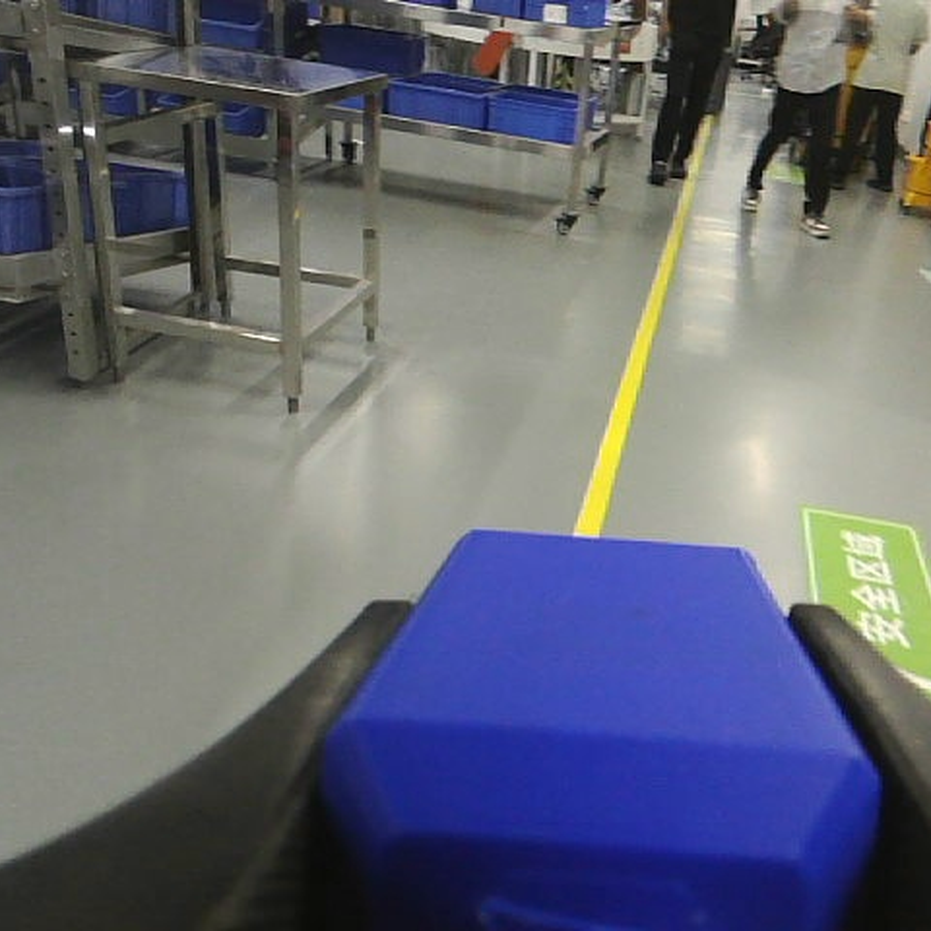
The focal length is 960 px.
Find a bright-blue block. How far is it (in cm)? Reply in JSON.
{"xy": [594, 741], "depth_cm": 8.2}
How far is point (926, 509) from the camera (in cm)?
241.1
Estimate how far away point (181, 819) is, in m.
0.07
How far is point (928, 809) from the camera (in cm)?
7.6
